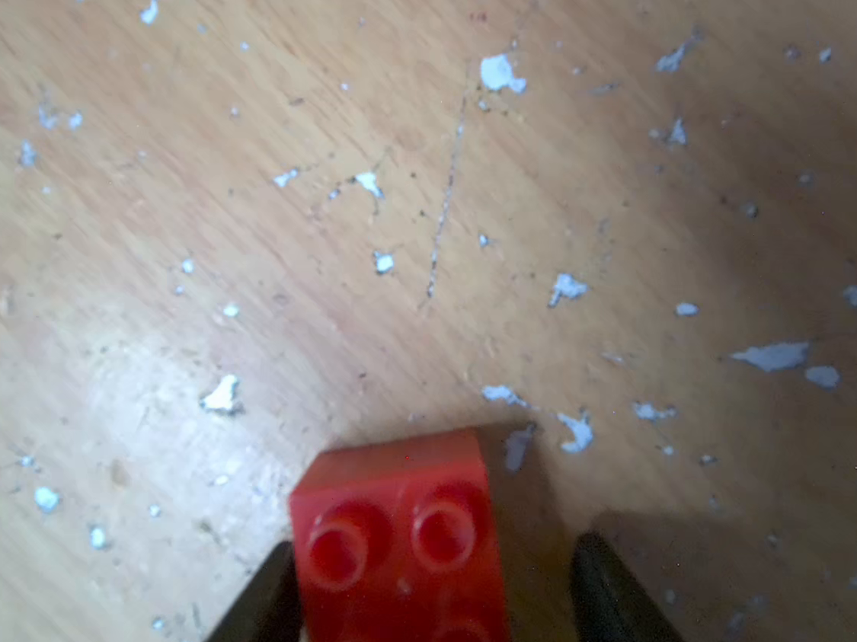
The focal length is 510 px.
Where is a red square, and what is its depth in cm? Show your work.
Pixel: (398, 572)
Endpoints: (299, 585), (498, 554)
Size in the image = √((498 - 299)² + (585 - 554)²) = 201 px
True size ≈ 3.0 cm
Depth = focal length · true size / size in the image = 510 · 3.0 / 201 = 7.6 cm
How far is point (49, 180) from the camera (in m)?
0.101
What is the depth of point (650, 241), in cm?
9.9
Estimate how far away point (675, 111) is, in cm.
10.0
